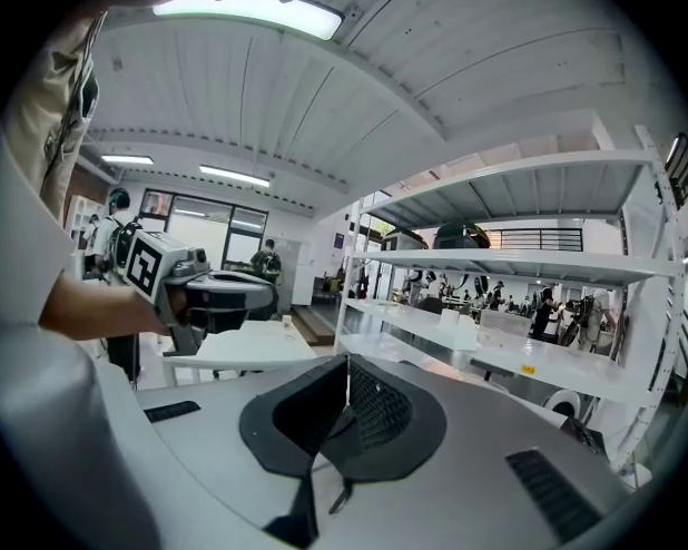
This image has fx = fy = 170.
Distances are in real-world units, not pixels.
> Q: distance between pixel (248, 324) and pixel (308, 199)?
Measured in 3D, the distance from pixel (248, 324) to pixel (308, 199) is 3.76 m.
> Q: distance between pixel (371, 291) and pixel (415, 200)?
Measured in 3D, the distance from pixel (371, 291) to pixel (415, 200) is 5.42 m.
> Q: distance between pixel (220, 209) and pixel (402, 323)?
Measured in 3D, the distance from pixel (220, 209) to pixel (402, 323) is 5.11 m.
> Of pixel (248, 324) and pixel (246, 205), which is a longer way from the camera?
Of pixel (248, 324) and pixel (246, 205), the one farther from the camera is pixel (246, 205).
